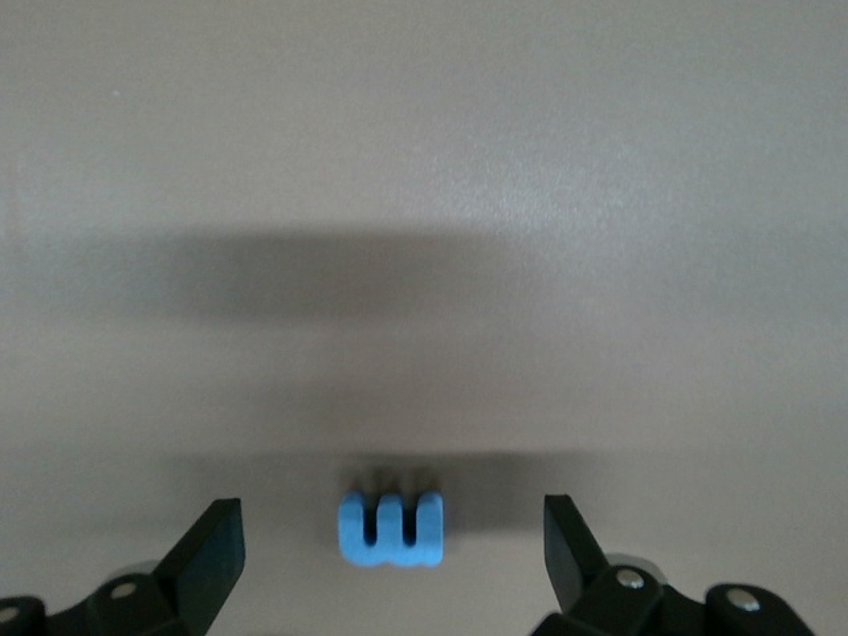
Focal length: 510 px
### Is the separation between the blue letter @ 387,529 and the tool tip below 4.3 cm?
Yes

